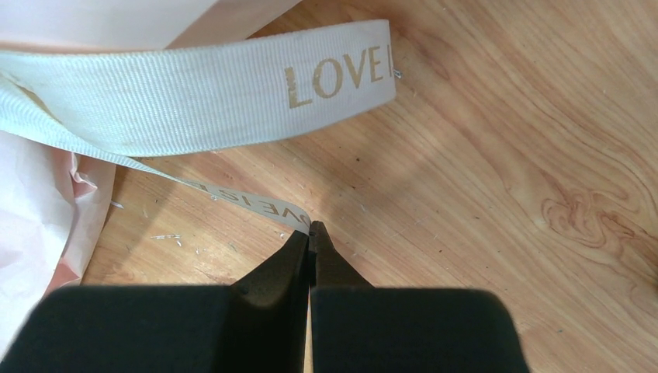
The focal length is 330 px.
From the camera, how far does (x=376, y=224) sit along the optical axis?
0.170 metres

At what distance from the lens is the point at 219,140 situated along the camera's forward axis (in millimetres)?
76

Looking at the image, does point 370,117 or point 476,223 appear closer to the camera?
point 370,117

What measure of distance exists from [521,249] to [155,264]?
20.3 cm

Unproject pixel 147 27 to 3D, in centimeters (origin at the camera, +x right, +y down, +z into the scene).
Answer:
(-4.2, -3.7, 7.7)

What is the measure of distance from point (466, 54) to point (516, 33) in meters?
0.018

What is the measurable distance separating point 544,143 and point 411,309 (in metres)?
0.143

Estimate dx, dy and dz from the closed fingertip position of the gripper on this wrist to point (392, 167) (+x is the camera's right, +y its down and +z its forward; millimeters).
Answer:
(36, -27, 3)

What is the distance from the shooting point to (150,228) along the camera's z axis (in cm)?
18.0

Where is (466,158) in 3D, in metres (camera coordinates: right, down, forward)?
(0.063, -0.012, 0.148)

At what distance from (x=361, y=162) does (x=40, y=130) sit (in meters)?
0.115

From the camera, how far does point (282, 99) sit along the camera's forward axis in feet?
0.257

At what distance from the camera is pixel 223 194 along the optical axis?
0.528 feet

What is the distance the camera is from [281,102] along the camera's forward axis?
0.257 ft

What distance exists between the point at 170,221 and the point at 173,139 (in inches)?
4.66

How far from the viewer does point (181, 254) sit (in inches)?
7.42

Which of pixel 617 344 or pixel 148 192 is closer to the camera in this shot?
pixel 148 192

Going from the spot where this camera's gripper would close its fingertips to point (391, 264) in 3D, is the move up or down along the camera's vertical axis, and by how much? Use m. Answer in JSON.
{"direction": "down", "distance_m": 0.025}

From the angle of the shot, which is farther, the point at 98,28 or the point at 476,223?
the point at 476,223

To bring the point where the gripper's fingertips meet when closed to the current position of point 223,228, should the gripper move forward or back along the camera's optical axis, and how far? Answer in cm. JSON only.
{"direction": "forward", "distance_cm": 2.8}

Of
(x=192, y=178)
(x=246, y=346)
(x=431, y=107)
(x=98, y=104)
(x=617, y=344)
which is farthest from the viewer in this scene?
(x=617, y=344)

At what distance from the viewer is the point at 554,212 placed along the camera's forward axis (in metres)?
0.161

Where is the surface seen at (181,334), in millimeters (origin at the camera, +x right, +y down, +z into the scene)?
(-13, 14, 31)

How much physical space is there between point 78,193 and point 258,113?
0.127 meters

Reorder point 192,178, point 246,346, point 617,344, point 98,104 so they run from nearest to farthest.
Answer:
point 246,346 → point 98,104 → point 192,178 → point 617,344

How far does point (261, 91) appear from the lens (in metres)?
0.075

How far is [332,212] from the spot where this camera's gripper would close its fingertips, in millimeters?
21
